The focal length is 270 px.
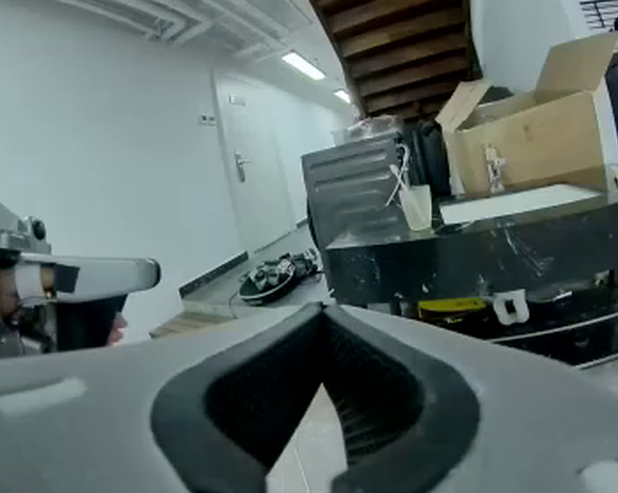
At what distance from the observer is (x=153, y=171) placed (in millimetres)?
1894

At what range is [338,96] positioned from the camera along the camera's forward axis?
171.29 inches

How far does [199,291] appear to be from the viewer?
7.027 feet

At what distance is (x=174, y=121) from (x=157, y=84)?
1.181ft

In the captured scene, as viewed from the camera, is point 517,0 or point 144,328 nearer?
point 517,0

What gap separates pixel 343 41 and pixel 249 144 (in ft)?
5.031

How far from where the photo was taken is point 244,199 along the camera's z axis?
9.153 ft

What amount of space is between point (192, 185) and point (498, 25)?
2.816m

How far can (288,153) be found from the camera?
3.553m

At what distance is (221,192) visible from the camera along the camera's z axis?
8.262ft

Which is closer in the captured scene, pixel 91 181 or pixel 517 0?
pixel 517 0

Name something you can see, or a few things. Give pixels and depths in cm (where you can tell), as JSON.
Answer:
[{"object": "cardboard box", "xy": [537, 142], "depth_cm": 69.1}, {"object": "toothbrush", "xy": [402, 172]}, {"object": "cup", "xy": [416, 204], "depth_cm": 58.2}]

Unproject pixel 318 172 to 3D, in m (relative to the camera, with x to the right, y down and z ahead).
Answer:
(0.048, -0.369, 1.312)

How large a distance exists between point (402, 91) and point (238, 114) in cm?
183.6

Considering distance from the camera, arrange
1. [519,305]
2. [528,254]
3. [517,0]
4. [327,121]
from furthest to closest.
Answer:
[327,121] > [517,0] > [519,305] > [528,254]

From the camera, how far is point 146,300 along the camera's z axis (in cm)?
184.0

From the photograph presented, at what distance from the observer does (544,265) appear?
0.444 meters

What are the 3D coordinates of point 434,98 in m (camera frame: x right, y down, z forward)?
(1.316, -1.497, 2.319)
